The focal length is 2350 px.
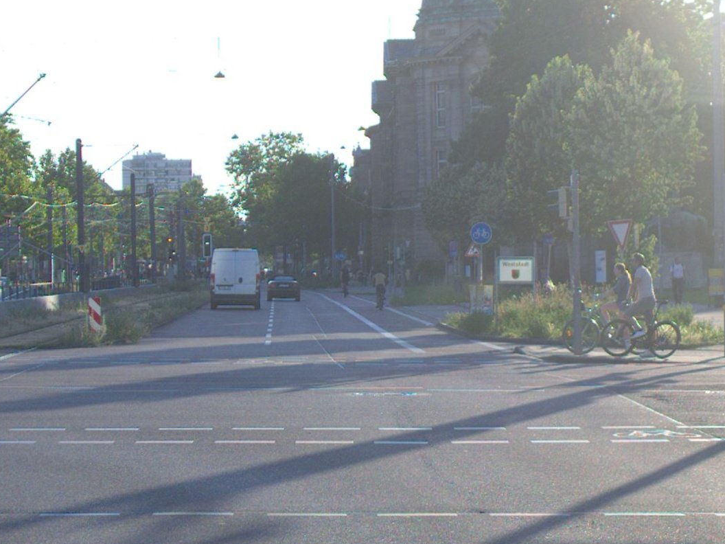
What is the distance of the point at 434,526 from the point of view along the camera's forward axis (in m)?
14.4

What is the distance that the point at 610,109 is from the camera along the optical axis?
59202mm

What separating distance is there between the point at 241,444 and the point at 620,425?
4.56 meters

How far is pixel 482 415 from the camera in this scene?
2497 cm

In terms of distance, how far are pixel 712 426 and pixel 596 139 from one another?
35806mm

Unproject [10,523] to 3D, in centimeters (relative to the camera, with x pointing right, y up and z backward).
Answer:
(-216, -153, -1438)

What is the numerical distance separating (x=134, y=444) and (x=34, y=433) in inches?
87.7

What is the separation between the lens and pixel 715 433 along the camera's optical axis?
2227cm

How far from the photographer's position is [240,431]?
22618 millimetres

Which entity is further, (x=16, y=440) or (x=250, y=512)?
(x=16, y=440)

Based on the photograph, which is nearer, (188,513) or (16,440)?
(188,513)

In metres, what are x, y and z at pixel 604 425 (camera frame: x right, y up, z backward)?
(2.42, -1.52, -23.52)

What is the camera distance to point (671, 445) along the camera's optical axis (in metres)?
20.6

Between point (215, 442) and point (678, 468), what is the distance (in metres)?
4.82

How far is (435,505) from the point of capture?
51.1 ft

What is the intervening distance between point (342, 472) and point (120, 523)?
3934mm

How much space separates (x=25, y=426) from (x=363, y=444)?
432 cm

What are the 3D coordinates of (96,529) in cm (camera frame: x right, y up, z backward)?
(-159, -153, -1401)

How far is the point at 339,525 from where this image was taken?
14.3 meters

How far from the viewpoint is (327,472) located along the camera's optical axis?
18075mm
